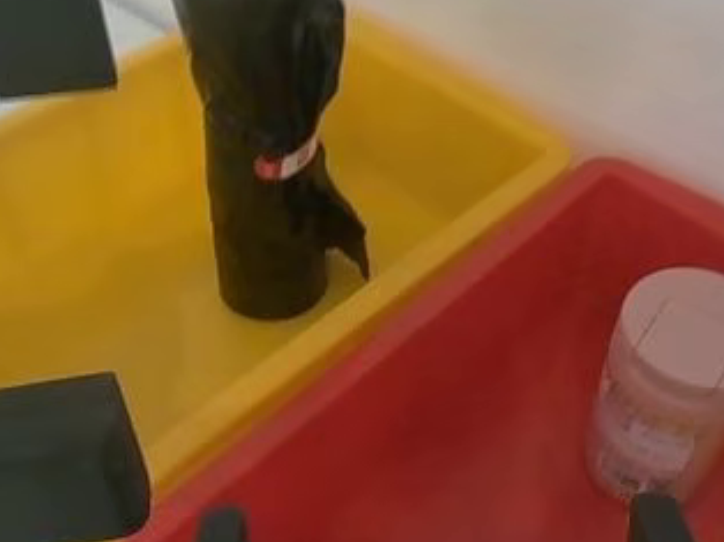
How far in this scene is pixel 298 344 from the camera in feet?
0.95

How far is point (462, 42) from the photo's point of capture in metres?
0.40

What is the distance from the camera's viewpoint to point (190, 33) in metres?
0.28

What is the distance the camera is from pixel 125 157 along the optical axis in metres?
0.41

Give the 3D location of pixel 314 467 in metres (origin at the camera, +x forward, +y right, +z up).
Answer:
(0.289, -0.015, -0.063)

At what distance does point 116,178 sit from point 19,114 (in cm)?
5.4

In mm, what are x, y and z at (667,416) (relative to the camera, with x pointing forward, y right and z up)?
(277, 96, -46)

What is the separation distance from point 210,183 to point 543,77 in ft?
0.48

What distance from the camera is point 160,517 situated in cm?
24.7

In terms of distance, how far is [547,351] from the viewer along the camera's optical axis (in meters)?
0.37

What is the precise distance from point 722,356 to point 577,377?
3.77 inches

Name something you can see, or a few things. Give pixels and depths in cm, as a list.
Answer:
- lumpier black roll [266,125]: 30.1 cm

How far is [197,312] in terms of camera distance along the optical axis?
389 millimetres

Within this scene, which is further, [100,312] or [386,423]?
[100,312]

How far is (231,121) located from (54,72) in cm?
17.9

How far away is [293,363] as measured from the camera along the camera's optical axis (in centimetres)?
28.3

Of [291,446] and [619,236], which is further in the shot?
[619,236]
